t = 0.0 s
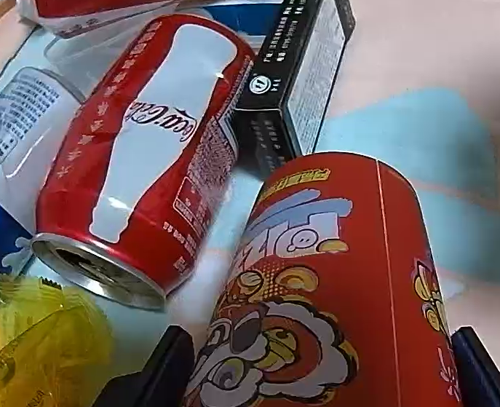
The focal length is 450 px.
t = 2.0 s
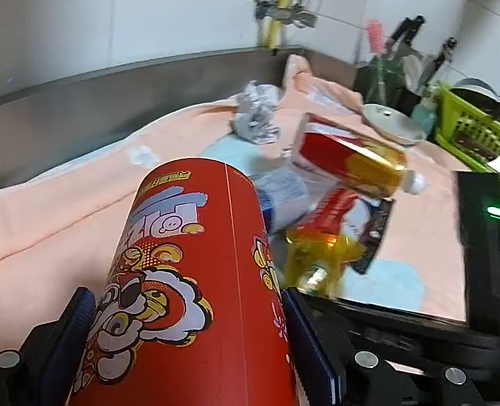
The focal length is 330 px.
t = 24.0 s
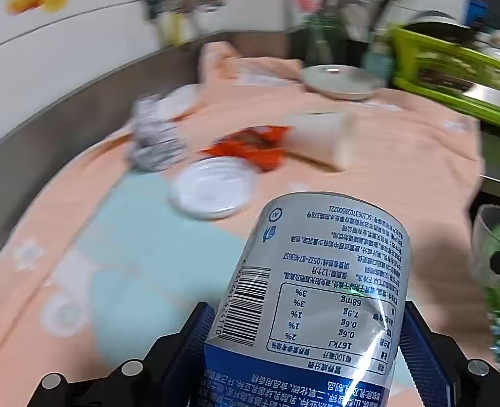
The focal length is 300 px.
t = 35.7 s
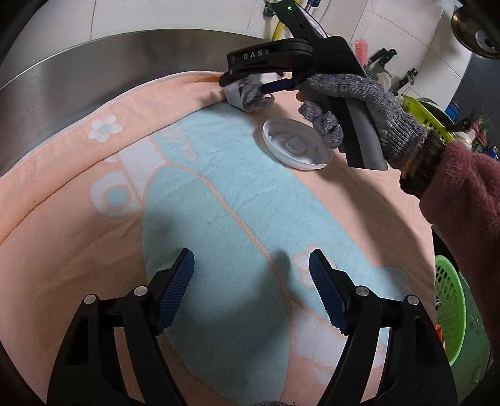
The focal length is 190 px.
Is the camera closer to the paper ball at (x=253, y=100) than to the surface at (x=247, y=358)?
nope
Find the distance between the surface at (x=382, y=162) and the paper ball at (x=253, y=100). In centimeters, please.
19.4 cm
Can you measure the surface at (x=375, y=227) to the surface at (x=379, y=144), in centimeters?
9.9 cm
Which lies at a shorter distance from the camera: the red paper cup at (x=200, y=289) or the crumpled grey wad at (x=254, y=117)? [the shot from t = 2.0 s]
the red paper cup
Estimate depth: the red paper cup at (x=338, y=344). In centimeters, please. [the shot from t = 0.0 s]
8.3 cm
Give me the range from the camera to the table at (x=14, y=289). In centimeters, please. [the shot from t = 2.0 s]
22.5 cm
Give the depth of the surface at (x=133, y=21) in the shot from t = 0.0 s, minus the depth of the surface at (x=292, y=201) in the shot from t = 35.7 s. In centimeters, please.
3.6 cm
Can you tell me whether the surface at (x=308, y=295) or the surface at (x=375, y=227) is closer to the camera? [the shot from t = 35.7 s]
the surface at (x=308, y=295)
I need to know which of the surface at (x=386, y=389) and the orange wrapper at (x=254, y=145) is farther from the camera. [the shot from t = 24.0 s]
the orange wrapper at (x=254, y=145)
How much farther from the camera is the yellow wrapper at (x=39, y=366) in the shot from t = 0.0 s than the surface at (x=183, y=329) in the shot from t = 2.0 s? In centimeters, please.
5.0 cm
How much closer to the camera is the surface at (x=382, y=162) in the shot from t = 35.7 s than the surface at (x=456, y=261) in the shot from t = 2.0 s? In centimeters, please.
28.0 cm
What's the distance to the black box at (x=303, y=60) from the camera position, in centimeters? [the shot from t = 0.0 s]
17.7 cm
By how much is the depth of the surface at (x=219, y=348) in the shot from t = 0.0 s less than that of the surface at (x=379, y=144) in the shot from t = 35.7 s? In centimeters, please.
5.2 cm
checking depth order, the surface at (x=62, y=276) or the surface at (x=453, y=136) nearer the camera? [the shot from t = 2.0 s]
the surface at (x=62, y=276)
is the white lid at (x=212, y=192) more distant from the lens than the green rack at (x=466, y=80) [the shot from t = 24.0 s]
nope
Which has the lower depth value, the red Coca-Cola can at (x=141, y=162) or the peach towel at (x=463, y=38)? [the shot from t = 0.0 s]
the red Coca-Cola can
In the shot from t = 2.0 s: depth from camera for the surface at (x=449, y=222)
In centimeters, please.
50.8 cm
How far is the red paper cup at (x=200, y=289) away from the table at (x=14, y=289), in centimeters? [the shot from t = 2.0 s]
23.7 cm
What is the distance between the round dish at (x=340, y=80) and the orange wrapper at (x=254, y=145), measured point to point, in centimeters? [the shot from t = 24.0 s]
41.5 cm
